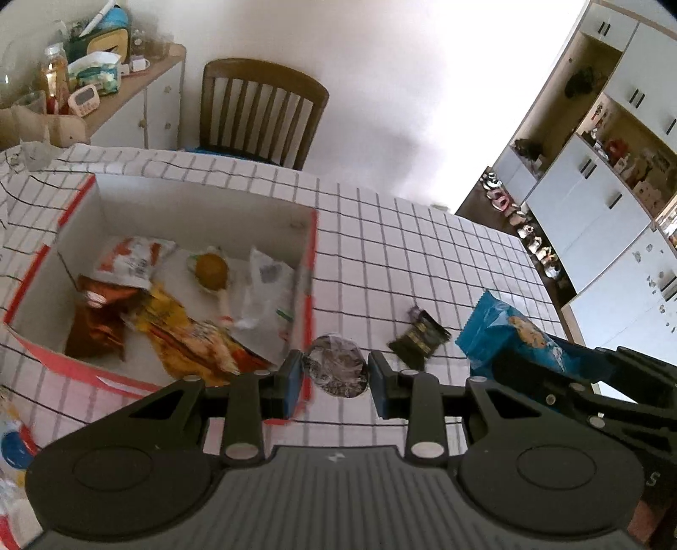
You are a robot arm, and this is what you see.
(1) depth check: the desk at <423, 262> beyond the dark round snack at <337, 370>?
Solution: yes
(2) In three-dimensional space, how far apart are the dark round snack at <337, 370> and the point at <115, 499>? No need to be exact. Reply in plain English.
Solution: As the crow flies, the dark round snack at <337, 370> to the point at <115, 499> is 10 cm.
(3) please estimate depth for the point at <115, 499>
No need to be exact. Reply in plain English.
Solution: The depth of the point at <115, 499> is 4 cm.
